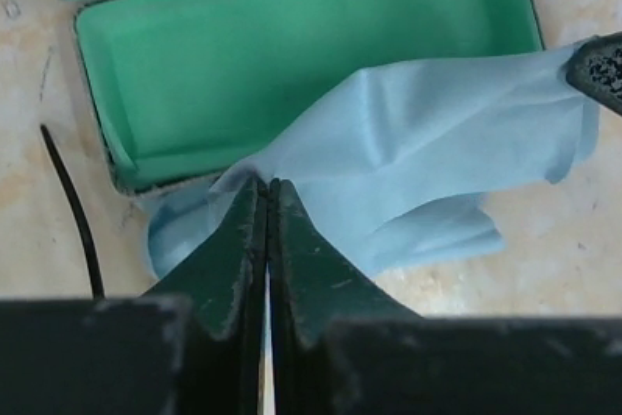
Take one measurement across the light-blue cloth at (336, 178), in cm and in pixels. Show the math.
Physical size ≈ 13.9 cm
Edge pixels: (150, 216), (596, 126)
Apparent size = √((596 − 150)² + (216 − 126)²) = 455 px
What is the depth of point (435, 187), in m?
0.182
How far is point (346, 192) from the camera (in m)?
0.170
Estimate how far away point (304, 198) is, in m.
0.165
